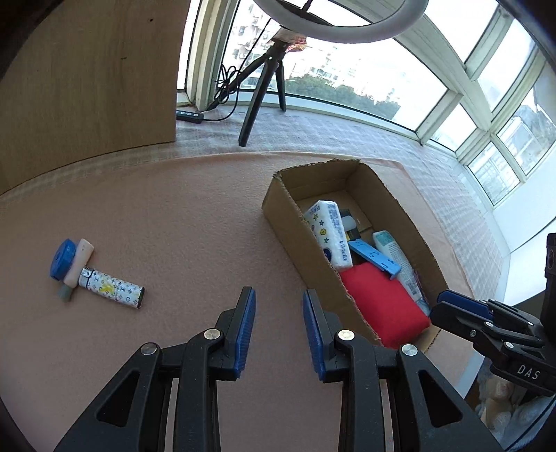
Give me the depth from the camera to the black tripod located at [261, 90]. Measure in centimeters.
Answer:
28.2 cm
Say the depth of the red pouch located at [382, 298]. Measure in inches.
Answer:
8.0 in
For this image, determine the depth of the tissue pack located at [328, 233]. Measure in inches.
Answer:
8.1 in
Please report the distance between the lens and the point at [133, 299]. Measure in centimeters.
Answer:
16.5 cm
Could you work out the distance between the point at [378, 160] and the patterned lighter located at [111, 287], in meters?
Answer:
0.562 m
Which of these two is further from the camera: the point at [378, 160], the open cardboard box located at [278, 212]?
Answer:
the point at [378, 160]
